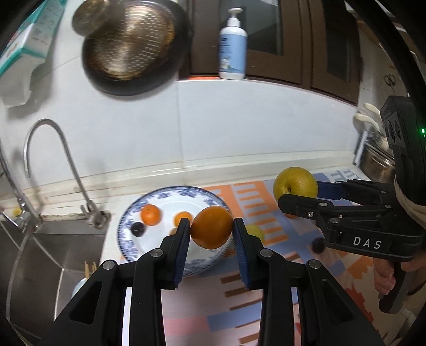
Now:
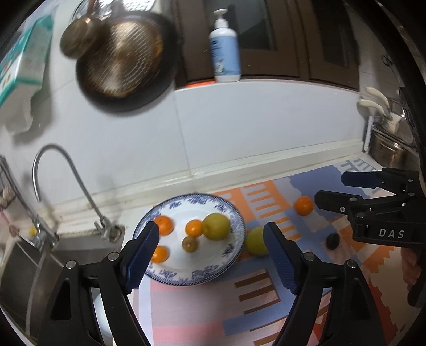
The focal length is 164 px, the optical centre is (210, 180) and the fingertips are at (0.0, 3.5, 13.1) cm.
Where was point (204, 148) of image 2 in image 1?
[199, 142]
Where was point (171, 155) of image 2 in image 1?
[166, 145]
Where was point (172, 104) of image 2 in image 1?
[173, 94]
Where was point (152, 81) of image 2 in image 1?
[157, 68]
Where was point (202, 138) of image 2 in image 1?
[199, 131]
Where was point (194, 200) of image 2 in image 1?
[184, 192]
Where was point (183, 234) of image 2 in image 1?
[170, 225]
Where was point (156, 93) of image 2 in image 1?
[160, 81]
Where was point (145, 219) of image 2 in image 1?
[133, 207]
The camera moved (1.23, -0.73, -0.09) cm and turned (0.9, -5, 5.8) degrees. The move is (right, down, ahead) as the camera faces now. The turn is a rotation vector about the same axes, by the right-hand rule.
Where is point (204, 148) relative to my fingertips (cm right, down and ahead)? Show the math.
In image 1: (199, 142)
Lens distortion: small
Corrected for the turn = (199, 142) rotated by (-0.9, 5, -5.8) degrees = (210, 145)
Disparity in x = 210 - 204 = 6 px, too small to triangulate
Depth ~ 36.8 cm
Right of the camera ~ -1.5 cm
Down from the camera ~ -7.3 cm
Offset = (right, down, depth) - fingertips = (-1.5, -7.3, 36.8) - (0.0, 3.5, 13.1) = (-1.5, -10.8, 23.7) cm
Would closing now pinch that exact spot? no
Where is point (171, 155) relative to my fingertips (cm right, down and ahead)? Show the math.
In image 1: (166, 145)
Lens distortion: small
Corrected for the turn = (166, 145) rotated by (-0.9, 5, -5.8) degrees = (178, 152)
Disparity in x = 178 - 171 = 7 px, too small to triangulate
Depth ~ 36.0 cm
Right of the camera ~ -8.9 cm
Down from the camera ~ -5.7 cm
Offset = (right, down, depth) - fingertips = (-8.9, -5.7, 36.0) - (0.0, 3.5, 13.1) = (-8.9, -9.2, 22.9) cm
Would closing now pinch that exact spot? no
